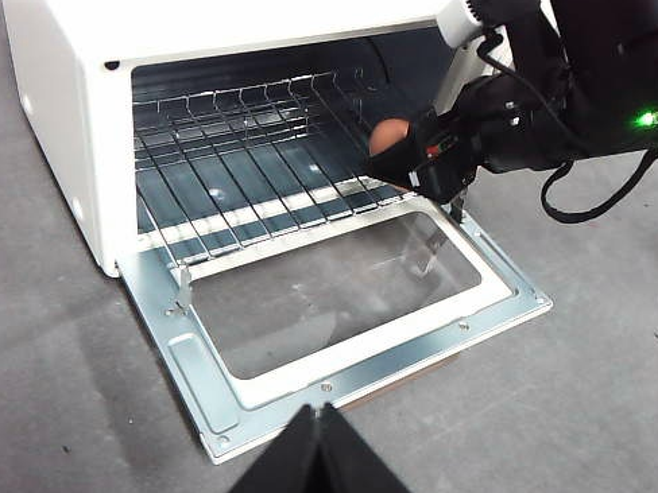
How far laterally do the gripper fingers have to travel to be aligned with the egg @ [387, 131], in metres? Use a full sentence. I need to move sideways to line up with the egg @ [387, 131], and the move is 0.050 metres to the right.
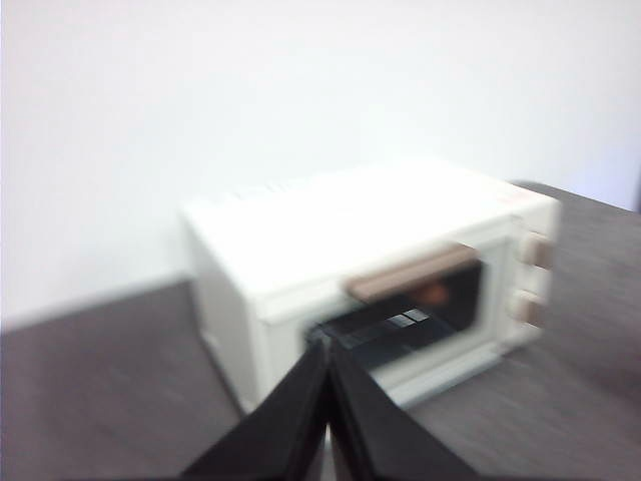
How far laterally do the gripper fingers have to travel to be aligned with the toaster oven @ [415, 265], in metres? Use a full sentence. I need to move sideways to line up with the toaster oven @ [415, 265], and the move is 0.075 metres to the right.
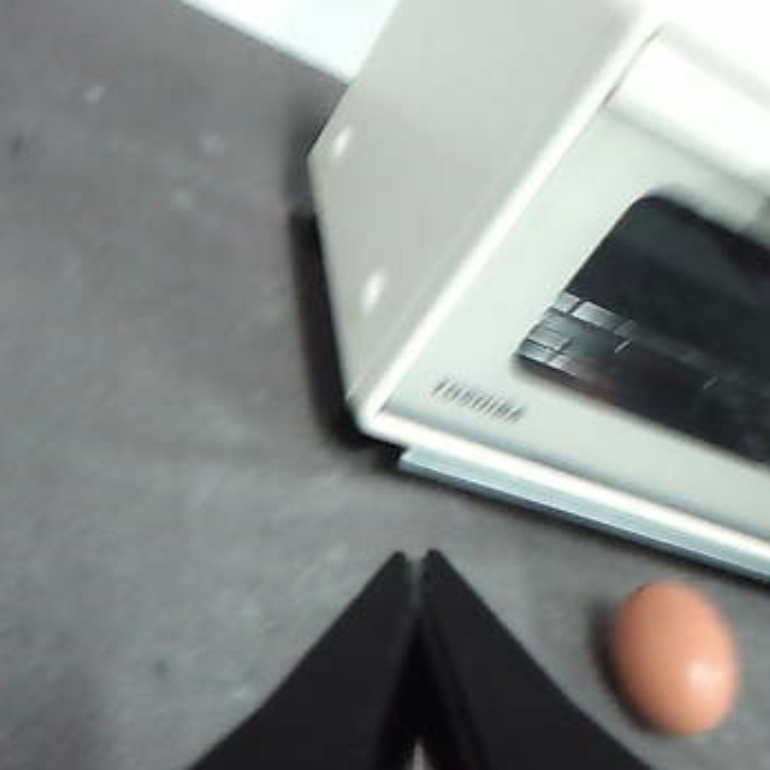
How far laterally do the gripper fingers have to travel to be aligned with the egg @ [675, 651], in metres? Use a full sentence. I need to move sideways to line up with the egg @ [675, 651], and the move is 0.094 metres to the right.
